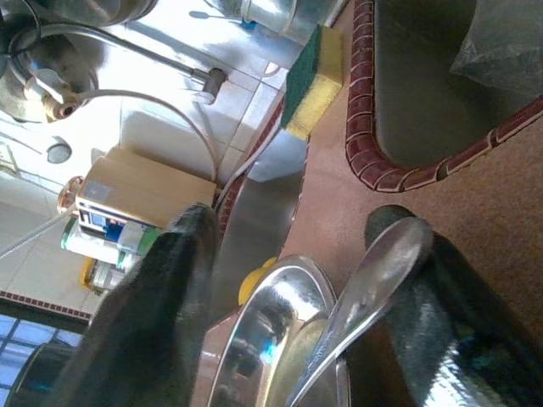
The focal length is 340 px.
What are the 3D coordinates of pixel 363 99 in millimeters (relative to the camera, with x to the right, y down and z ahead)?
(65, -70, 235)

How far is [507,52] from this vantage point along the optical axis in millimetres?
249

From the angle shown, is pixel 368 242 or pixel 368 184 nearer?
pixel 368 242

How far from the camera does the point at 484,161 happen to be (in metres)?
0.11

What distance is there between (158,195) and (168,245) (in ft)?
2.27

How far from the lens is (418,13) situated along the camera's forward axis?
1.065ft

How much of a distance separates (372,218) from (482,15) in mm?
255

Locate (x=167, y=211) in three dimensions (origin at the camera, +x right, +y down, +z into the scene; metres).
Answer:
(-0.216, 0.023, 0.721)

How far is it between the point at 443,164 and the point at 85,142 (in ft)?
2.83

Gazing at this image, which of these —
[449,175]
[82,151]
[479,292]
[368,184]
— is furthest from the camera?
[82,151]

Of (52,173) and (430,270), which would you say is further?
(52,173)

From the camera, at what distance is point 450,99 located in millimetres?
268

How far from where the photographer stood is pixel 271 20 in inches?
15.03

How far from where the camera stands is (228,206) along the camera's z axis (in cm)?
70.3

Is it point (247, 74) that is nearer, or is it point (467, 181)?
point (467, 181)

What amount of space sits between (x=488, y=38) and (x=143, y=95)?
498 millimetres

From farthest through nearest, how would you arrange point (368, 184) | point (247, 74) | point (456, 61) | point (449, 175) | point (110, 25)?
1. point (247, 74)
2. point (110, 25)
3. point (456, 61)
4. point (368, 184)
5. point (449, 175)

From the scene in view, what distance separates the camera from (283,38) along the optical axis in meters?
0.45

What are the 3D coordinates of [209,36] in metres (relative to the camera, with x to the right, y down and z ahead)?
(-0.094, -0.259, 0.534)

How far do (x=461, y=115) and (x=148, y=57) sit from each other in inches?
18.79

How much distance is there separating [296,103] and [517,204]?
22.5cm

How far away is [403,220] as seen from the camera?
89mm

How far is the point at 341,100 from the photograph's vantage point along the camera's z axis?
0.26m
